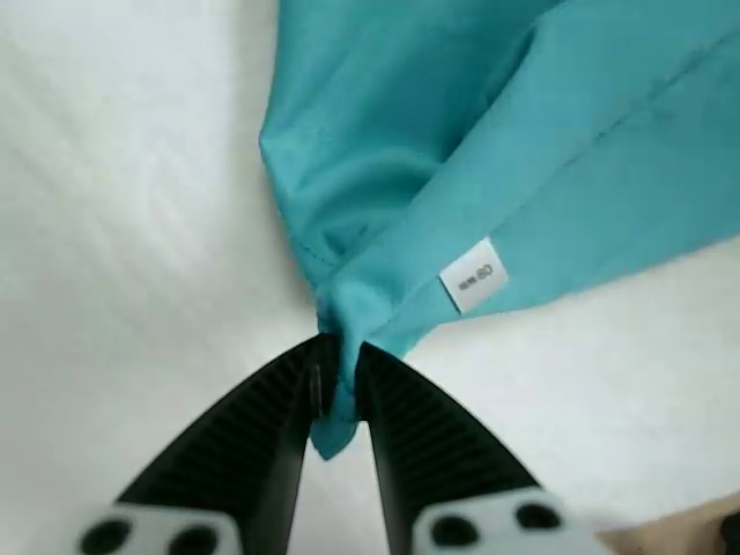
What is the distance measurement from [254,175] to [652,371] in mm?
135

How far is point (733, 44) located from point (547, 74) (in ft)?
0.16

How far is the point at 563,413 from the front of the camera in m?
0.17

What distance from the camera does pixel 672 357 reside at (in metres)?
0.16

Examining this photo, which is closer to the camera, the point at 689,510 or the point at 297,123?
the point at 297,123

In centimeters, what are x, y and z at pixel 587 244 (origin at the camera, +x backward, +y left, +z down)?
(-14.8, -6.5, -0.7)

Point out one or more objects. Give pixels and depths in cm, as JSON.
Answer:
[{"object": "small white label", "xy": [474, 276], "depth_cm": 14.8}, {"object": "teal shirt", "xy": [485, 174], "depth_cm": 13.7}]

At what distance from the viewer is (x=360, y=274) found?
14.0 centimetres

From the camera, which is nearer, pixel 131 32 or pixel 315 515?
pixel 131 32

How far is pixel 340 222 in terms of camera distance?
0.14 metres

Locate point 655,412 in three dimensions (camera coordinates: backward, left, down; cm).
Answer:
(-17.0, -9.6, 4.5)

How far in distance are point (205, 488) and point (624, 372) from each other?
0.14m

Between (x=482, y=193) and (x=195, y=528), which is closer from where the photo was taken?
(x=195, y=528)

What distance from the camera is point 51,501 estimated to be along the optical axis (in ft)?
0.65

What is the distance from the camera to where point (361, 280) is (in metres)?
0.14

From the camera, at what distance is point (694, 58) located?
13.2 cm

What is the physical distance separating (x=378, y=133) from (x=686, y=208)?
0.285ft

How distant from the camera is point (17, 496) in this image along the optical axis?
19.7 cm
